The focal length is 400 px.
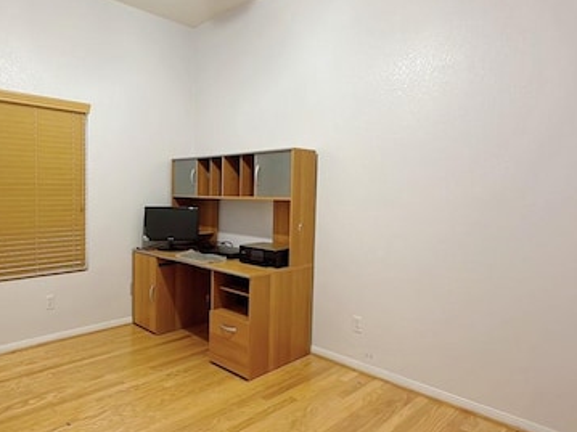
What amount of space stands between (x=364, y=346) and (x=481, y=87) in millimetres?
1918

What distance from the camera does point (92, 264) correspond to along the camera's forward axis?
346 cm

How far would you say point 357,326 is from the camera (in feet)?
10.7

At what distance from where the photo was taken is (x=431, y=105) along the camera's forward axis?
9.55 feet

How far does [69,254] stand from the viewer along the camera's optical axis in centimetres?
330

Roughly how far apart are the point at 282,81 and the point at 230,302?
6.50 ft

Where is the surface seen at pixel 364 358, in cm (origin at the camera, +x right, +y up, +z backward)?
(53, -108, -323)

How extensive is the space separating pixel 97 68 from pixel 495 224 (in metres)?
3.35

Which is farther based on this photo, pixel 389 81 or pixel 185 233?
pixel 185 233

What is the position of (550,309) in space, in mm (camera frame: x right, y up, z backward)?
(1392, -516, -2587)

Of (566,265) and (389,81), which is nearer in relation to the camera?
(566,265)

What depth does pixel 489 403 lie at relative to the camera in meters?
2.75

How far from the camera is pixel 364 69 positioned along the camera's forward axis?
3.18 m

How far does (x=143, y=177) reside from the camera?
388 centimetres

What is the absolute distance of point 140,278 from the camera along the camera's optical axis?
12.1ft

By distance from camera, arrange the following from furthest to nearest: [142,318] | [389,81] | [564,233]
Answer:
[142,318] > [389,81] > [564,233]

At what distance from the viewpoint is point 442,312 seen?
2.91 metres

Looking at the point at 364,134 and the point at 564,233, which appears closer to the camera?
the point at 564,233

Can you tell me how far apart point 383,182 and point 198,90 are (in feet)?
7.56

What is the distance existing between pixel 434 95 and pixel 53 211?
3.07 metres

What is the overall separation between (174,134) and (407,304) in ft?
9.08

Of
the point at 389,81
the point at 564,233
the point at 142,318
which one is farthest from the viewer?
the point at 142,318

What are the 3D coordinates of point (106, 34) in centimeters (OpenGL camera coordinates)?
(-170, 171, -349)
